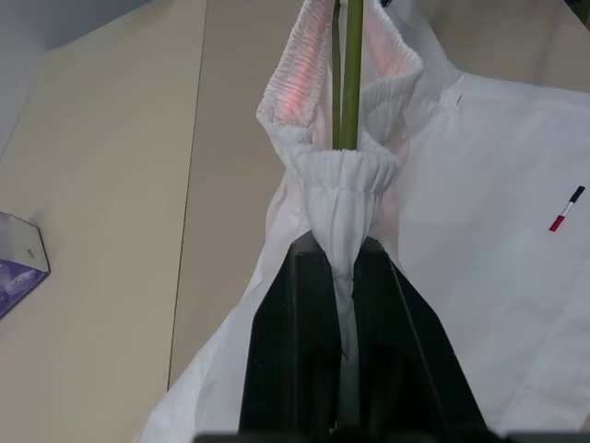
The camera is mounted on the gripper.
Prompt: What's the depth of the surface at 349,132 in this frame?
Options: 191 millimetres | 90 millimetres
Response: 90 millimetres

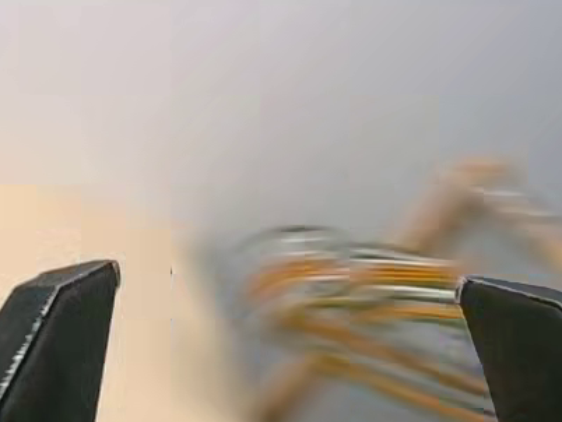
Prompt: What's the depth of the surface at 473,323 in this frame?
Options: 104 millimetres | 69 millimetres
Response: 104 millimetres

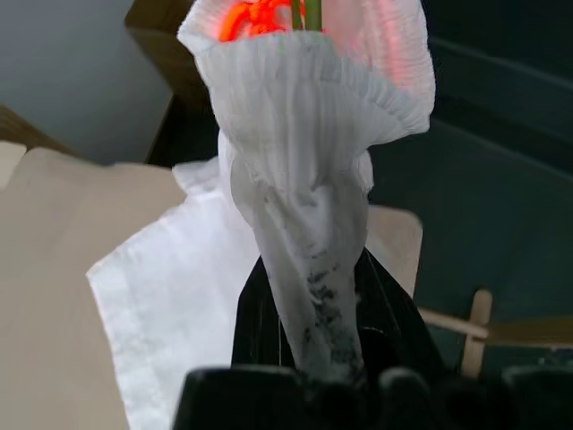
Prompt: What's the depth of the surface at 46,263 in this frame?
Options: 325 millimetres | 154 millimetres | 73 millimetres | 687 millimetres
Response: 325 millimetres

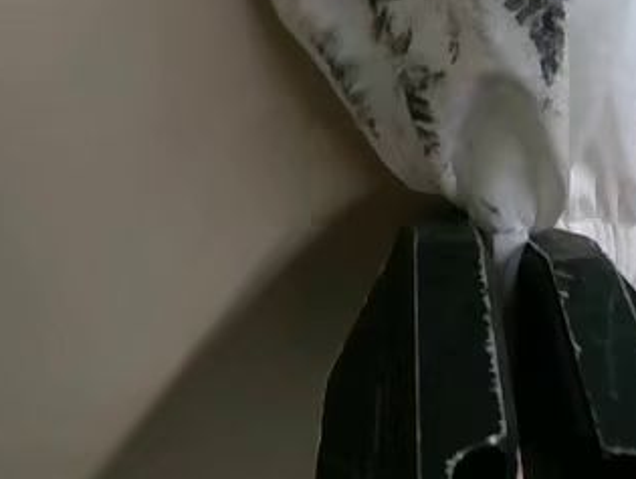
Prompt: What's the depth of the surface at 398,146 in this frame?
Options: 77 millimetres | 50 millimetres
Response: 77 millimetres

